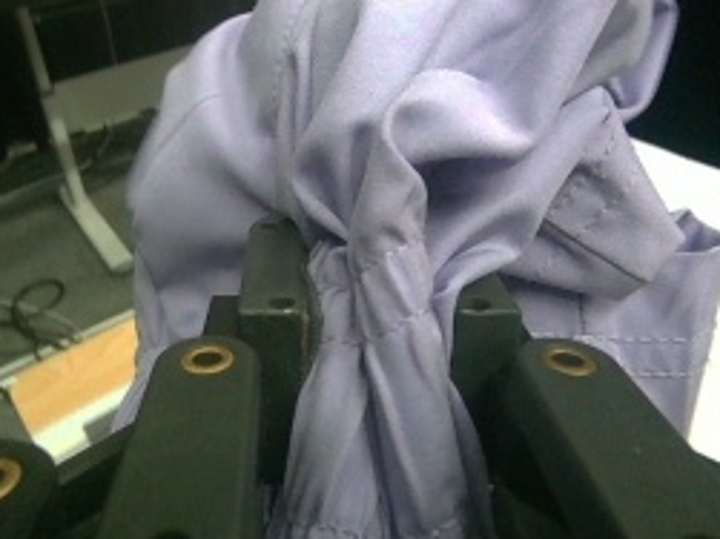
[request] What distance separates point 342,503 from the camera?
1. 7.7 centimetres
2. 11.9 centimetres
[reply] 1
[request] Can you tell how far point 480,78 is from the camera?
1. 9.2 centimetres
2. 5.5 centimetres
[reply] 1
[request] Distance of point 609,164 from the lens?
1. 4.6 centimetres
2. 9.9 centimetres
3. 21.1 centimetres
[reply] 2
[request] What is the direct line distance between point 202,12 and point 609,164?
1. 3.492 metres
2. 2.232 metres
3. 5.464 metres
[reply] 2
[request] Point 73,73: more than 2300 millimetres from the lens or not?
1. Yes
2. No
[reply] 2
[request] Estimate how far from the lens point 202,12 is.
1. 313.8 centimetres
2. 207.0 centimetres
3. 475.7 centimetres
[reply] 2
